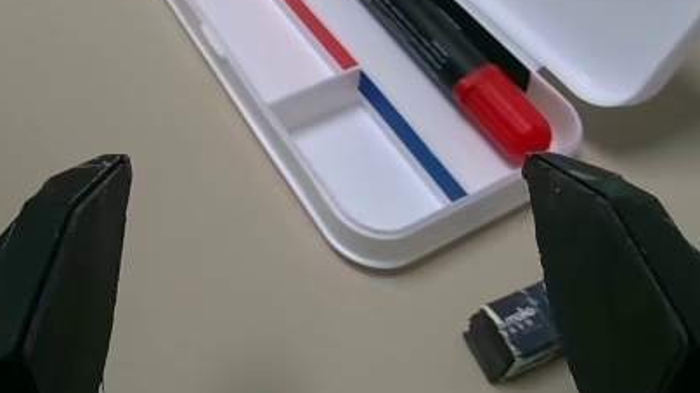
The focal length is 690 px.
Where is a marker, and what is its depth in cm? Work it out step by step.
Location: (446, 54)
Edges: (417, 62), (455, 26)
Apparent size = sqrt((455 - 417)^2 + (62 - 26)^2) = 52 px
Real size: about 1.8 cm
Depth = focal length * real size / apparent size = 690 * 1.8 / 52 = 23.9 cm
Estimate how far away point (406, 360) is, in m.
0.178
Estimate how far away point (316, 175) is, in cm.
20.0
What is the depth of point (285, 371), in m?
0.177
